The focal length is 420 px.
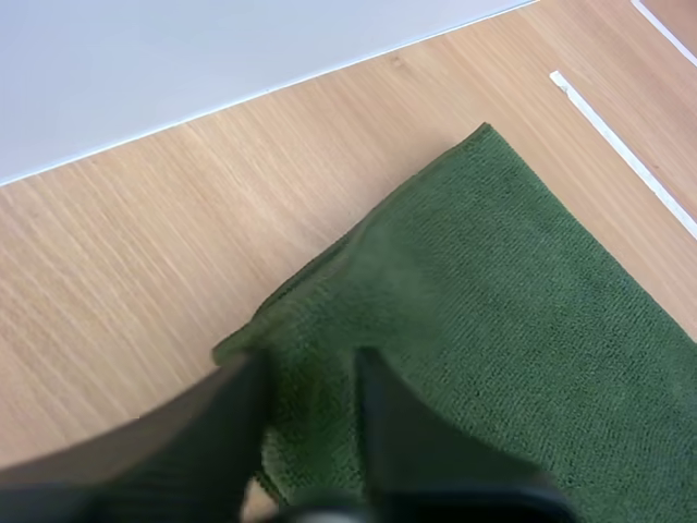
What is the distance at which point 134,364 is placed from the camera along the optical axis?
0.495 ft

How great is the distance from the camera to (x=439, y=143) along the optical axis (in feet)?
0.78

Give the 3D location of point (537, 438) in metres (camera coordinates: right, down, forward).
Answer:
(0.070, 0.069, 0.162)

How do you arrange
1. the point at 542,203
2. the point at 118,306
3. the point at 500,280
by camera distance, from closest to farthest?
the point at 118,306
the point at 500,280
the point at 542,203

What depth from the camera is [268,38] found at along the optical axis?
0.743 ft

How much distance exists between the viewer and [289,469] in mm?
132

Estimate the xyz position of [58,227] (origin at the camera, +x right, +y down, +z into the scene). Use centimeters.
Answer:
(-11.4, -1.2, 16.0)

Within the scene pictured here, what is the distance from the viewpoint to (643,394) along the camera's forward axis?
0.18 meters

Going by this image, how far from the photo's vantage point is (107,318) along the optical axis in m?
0.15

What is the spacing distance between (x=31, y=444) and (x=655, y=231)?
32.6 cm

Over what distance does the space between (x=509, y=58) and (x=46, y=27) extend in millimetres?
263

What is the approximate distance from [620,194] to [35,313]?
309mm

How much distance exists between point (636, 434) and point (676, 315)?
0.10m

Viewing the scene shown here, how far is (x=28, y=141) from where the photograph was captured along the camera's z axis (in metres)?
0.17

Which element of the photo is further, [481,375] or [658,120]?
[658,120]

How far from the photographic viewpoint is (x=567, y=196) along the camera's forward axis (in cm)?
25.0

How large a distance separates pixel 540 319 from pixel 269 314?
0.373 feet

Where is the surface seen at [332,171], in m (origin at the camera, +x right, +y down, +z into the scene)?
(-0.011, -0.043, 0.207)

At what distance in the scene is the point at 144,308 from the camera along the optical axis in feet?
0.52

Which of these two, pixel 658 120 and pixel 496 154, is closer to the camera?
pixel 496 154

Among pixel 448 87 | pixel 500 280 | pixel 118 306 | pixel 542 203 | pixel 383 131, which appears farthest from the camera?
pixel 448 87

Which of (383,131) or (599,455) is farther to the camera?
(383,131)

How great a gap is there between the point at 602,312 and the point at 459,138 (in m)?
0.12
